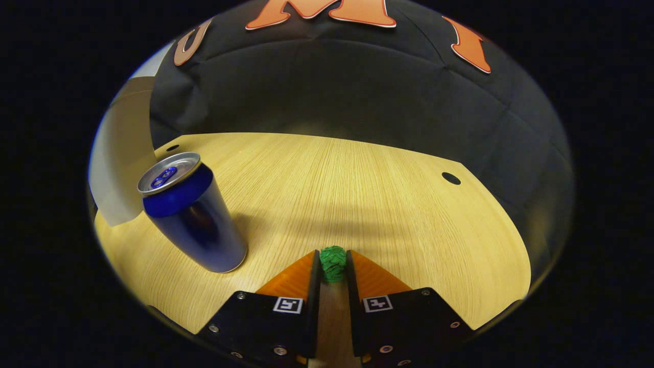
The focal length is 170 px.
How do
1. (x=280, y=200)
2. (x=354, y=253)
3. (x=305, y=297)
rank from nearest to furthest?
(x=305, y=297)
(x=354, y=253)
(x=280, y=200)

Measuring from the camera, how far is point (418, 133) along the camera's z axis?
0.348 m

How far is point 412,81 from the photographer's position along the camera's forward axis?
24.5 cm

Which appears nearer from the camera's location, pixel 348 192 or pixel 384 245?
pixel 384 245

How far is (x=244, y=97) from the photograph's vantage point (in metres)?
0.325

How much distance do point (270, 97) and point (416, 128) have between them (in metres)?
0.370

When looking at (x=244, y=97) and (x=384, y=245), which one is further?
(x=244, y=97)

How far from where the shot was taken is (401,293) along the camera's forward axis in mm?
63

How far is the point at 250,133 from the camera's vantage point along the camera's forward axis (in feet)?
1.355

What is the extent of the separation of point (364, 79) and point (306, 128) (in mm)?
198

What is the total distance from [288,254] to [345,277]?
5.9cm

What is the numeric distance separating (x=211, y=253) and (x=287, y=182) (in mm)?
164

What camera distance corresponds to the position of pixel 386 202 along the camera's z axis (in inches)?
8.66

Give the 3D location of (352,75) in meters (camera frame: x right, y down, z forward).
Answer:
(0.056, -0.273, 0.266)

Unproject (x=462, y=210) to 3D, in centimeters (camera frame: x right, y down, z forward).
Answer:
(24.0, 4.3, 21.2)

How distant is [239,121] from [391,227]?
47.1 cm

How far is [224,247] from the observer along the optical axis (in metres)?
0.101

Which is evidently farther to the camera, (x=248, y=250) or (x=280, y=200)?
(x=280, y=200)

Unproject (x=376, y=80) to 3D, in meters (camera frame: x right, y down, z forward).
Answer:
(0.107, -0.262, 0.267)

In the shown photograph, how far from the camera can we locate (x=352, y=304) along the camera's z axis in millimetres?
67

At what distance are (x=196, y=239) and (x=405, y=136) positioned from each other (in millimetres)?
450

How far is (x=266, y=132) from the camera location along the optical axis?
412 mm

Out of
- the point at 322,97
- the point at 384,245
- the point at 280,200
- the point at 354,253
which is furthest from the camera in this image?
the point at 322,97
